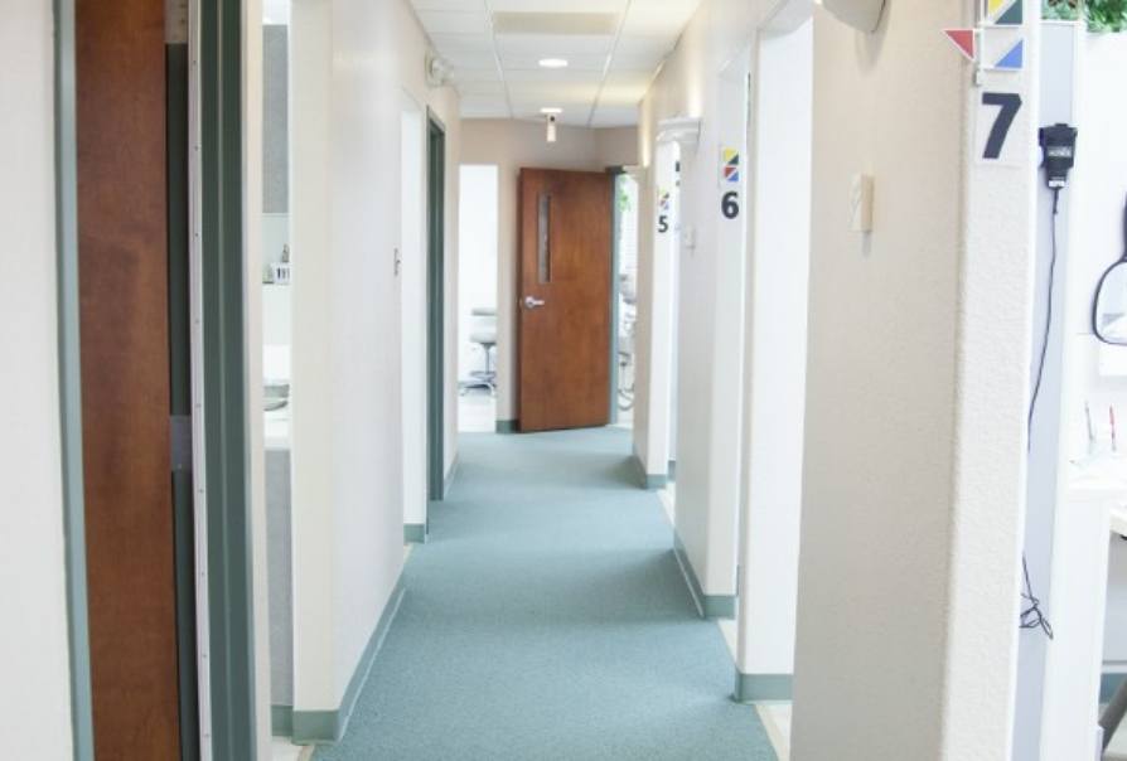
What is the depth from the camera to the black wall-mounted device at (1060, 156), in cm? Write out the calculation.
Edge pixels: (1057, 122), (1057, 190)
Real span across the view ≈ 11.1 cm
Apparent span = 190 - 122 = 68 px
Focal length ≈ 1110 px
Depth = focal length × real span / apparent span = 1110 × 11.1 / 68 = 181.2 cm
